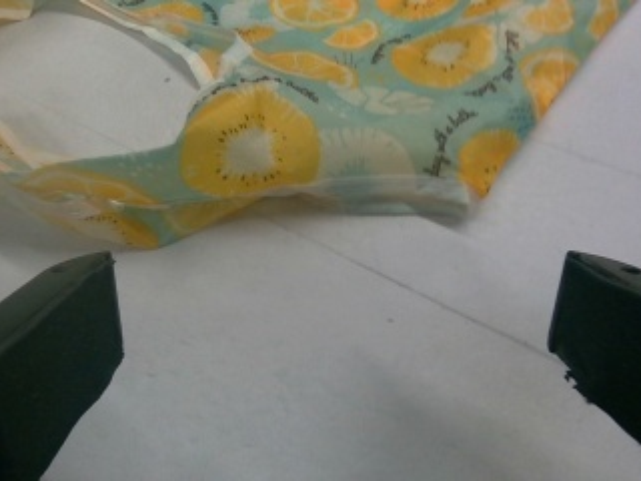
- Camera-to-point (119, 183) range?
- 136 millimetres
- point (433, 445) vs point (339, 249), which is further away
- Point (339, 249)
- How far does the camera sit from point (191, 387)?
- 135 millimetres
- Distance of point (323, 347) from the lens?
- 143 millimetres
- What's the 3D distance point (433, 445) to point (339, 249)?
- 71 millimetres
- Depth of point (415, 135) minus depth of point (21, 433)?
- 101 millimetres
